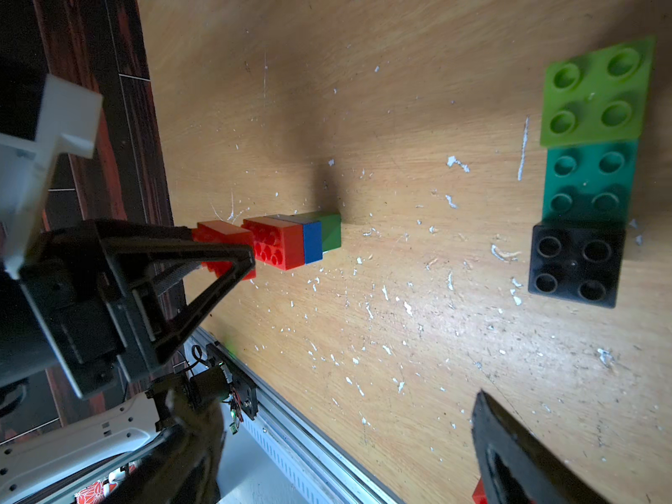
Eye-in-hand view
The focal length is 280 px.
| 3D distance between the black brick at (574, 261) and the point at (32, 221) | 9.5 in. |
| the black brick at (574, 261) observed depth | 4.7 in. |
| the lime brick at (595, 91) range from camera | 4.1 in. |
